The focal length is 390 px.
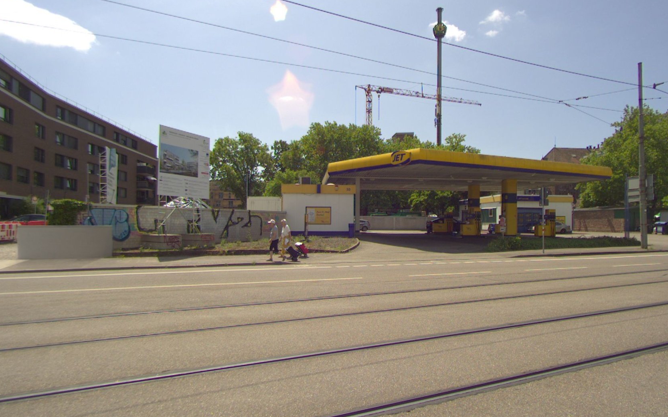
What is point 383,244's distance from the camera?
21.8 m

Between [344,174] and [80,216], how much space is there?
2144cm

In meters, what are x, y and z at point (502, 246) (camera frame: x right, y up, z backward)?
(9.63, -2.07, -22.55)

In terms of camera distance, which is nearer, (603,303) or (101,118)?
(603,303)

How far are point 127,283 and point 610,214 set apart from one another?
62523 mm

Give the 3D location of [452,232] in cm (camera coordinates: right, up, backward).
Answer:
(961, -186, -3187)

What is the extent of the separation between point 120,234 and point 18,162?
1526 inches

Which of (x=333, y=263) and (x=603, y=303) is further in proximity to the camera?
(x=333, y=263)

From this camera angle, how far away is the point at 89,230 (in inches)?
571

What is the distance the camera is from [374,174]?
31.9m

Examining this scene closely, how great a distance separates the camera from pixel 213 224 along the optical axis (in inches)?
855

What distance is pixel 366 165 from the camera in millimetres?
26886

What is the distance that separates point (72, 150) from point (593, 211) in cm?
7618

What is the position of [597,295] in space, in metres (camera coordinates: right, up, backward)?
(5.19, -1.66, -7.77)

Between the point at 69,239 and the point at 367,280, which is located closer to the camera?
the point at 367,280

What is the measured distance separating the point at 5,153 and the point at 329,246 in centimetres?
4249

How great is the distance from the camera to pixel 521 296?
7.54m

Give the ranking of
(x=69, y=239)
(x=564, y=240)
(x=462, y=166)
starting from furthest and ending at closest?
1. (x=462, y=166)
2. (x=564, y=240)
3. (x=69, y=239)

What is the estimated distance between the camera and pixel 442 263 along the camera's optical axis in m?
13.3

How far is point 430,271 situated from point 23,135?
53.0 metres

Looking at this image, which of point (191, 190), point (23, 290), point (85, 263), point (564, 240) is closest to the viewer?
point (23, 290)

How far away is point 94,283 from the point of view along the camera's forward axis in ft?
28.9

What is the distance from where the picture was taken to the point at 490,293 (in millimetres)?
8029
